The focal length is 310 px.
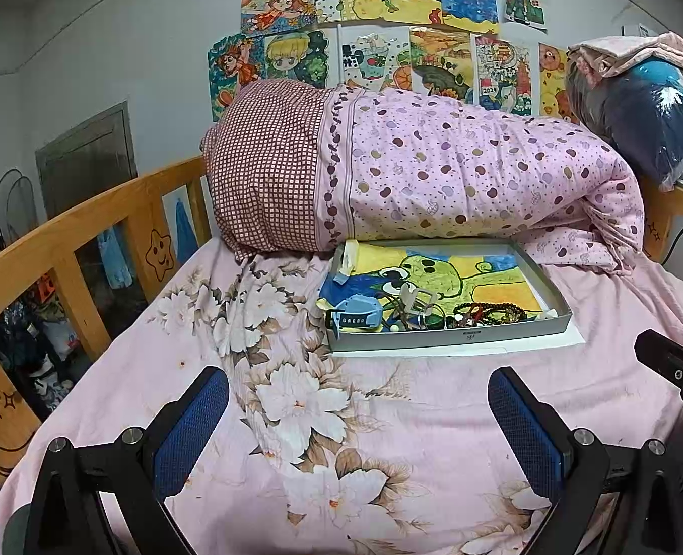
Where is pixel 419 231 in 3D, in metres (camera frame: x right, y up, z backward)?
(0.137, 0.082, -0.531)

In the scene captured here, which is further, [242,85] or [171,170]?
[242,85]

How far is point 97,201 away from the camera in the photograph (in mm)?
341

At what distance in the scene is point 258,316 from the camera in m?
0.444

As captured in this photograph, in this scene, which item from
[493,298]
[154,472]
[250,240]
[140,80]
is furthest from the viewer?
[140,80]

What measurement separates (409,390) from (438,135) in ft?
1.478

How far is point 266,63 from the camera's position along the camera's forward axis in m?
0.960

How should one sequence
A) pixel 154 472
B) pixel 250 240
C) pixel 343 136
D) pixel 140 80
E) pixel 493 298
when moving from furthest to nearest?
pixel 140 80 → pixel 250 240 → pixel 343 136 → pixel 493 298 → pixel 154 472

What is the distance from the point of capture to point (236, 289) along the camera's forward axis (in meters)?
0.491

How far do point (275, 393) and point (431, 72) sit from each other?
1191mm

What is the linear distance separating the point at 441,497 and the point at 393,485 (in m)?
0.043

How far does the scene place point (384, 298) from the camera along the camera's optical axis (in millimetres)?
466

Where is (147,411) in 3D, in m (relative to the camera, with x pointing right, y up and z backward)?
(-0.224, -0.152, -0.279)

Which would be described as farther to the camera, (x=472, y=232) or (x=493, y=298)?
(x=472, y=232)

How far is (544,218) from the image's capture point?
52.4 cm

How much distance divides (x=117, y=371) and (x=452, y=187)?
1.868ft

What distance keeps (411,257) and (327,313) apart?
24.9 cm

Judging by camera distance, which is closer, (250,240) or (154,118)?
(250,240)

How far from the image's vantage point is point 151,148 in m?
1.114

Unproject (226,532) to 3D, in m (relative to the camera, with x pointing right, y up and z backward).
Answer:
(-0.097, -0.205, -0.175)

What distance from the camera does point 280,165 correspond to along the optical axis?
0.524 meters

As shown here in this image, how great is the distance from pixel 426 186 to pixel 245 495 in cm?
49.4

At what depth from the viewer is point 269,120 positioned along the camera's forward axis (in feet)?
1.827
